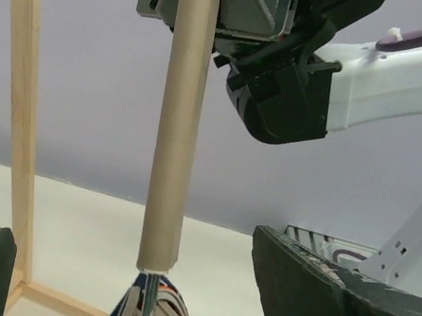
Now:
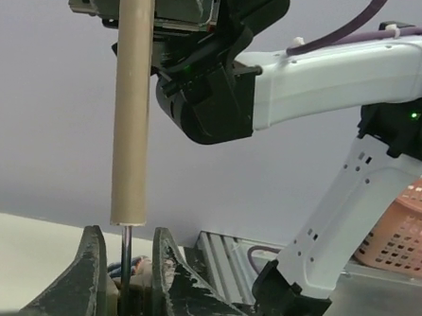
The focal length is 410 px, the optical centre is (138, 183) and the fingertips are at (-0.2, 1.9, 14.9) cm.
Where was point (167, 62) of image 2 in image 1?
[237, 54]
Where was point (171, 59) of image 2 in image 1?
[242, 51]
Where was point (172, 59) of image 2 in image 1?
[243, 51]
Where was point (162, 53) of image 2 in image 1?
[231, 46]
